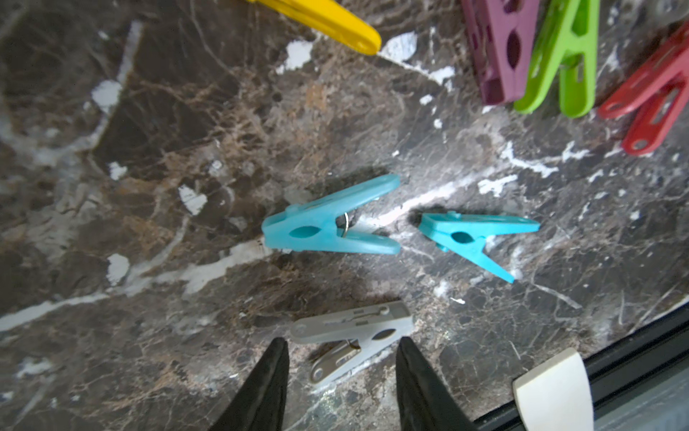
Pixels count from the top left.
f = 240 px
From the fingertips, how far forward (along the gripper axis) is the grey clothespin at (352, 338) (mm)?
About 10 mm.
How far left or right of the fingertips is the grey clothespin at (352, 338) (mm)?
5 mm right.
